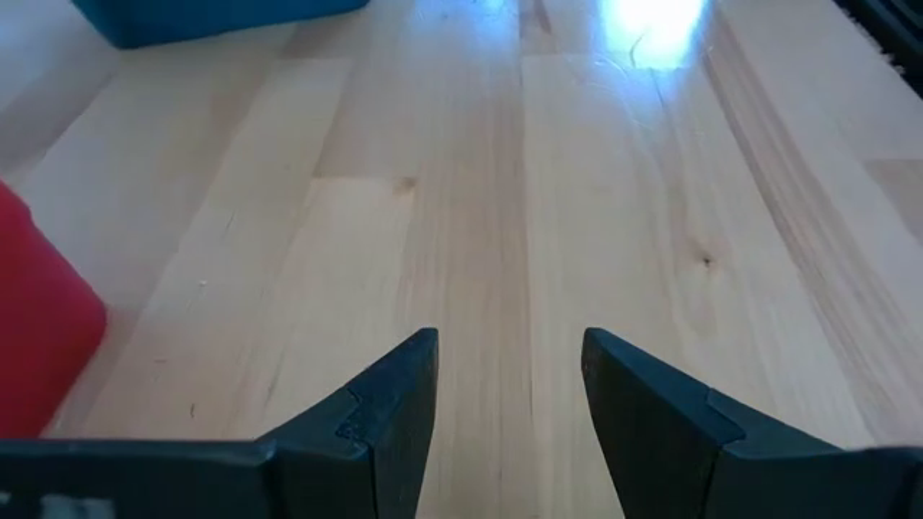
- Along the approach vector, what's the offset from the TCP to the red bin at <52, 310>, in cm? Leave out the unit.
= 3.4
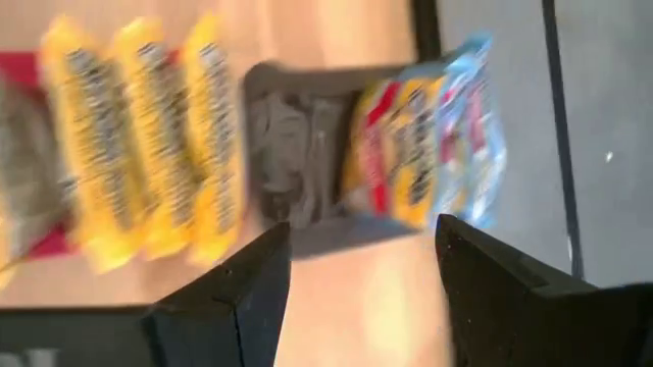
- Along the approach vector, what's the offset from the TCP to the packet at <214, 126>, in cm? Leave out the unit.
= 8.8
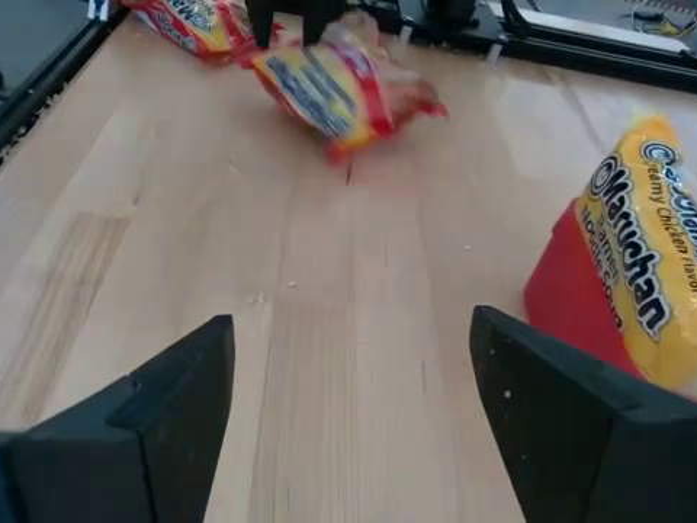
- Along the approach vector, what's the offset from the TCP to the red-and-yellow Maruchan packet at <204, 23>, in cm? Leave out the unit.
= 39.1
